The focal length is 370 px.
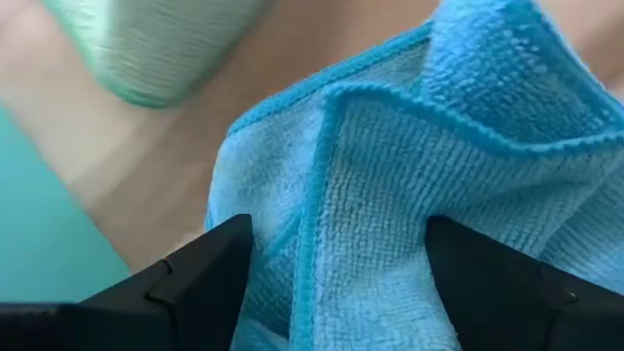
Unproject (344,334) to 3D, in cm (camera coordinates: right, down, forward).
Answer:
(0.8, 3.8, 8.7)

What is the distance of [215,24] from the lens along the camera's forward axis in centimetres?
11.0

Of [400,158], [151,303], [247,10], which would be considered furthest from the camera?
[247,10]

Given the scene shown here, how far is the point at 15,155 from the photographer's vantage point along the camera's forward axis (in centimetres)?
13.2

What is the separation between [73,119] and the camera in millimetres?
128

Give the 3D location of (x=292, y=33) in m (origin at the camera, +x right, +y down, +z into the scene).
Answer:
(-0.006, -0.046, 0.117)

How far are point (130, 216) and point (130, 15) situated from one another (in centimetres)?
6.6

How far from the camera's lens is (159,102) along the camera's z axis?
0.121 m

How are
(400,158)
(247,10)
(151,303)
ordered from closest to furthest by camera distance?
(151,303), (400,158), (247,10)

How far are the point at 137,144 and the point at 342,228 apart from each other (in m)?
0.080

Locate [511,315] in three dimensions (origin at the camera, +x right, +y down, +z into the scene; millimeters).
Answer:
(38, 27, 70)

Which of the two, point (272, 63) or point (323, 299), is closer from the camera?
point (323, 299)

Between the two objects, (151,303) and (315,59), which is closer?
(151,303)

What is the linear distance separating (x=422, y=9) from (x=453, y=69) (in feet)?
0.139

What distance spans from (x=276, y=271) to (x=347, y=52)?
7.0 cm

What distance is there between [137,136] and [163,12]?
0.042 metres

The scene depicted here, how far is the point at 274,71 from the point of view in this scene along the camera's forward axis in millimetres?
118

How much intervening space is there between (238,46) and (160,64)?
1.02 inches

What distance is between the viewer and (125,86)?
12.0 centimetres

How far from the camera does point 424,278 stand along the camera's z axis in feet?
0.301

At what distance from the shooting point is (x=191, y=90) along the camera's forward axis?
0.120m

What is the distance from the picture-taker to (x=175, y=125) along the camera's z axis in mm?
123
